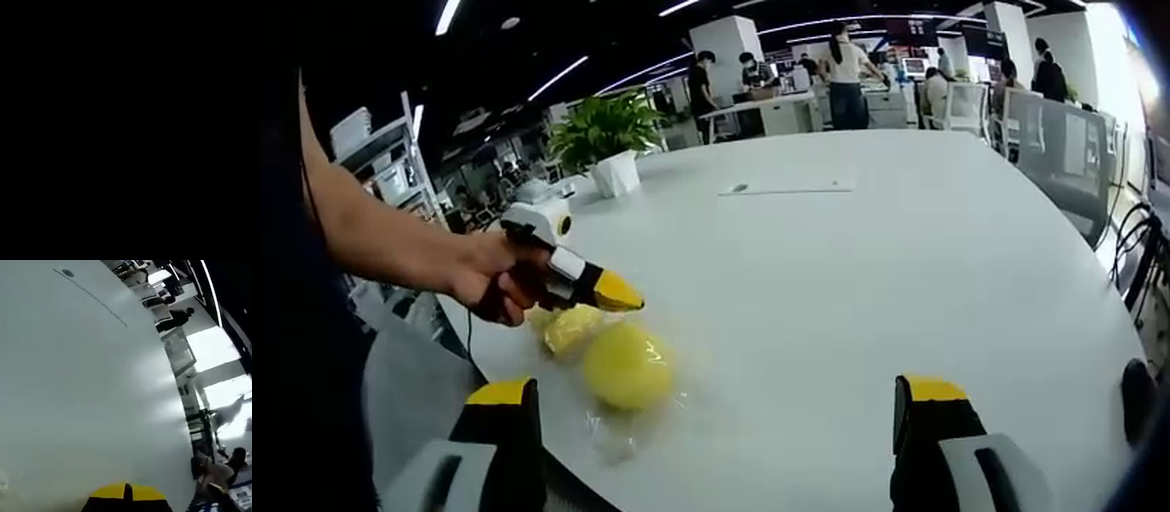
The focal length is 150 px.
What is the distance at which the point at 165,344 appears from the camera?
1201 millimetres

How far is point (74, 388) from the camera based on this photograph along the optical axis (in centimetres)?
17.1

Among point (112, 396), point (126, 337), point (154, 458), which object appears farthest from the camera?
point (126, 337)

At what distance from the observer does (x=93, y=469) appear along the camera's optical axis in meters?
0.144

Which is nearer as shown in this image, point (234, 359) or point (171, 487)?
point (171, 487)

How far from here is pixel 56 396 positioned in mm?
145

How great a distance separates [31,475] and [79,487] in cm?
5.4

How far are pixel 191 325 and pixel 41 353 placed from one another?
582.2 centimetres

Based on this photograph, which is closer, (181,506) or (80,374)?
(80,374)

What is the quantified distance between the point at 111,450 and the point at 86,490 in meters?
0.067

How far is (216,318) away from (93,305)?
5673 mm

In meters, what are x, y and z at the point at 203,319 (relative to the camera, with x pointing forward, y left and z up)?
(4.689, -2.841, 2.665)

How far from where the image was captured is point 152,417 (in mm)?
326

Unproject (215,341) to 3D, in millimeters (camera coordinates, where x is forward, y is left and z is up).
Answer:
(4282, -3020, 1658)

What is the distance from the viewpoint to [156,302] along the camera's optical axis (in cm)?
245.6

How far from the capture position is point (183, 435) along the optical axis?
515 mm

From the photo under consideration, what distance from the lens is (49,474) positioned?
0.101m

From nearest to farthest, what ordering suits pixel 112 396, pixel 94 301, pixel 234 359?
pixel 112 396, pixel 94 301, pixel 234 359

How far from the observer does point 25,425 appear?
0.341 ft

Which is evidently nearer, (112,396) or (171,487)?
(112,396)

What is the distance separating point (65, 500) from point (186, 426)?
62.8 cm

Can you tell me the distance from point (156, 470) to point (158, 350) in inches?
21.37

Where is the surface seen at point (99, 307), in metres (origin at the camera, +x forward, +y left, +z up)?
(0.320, 0.063, 0.193)
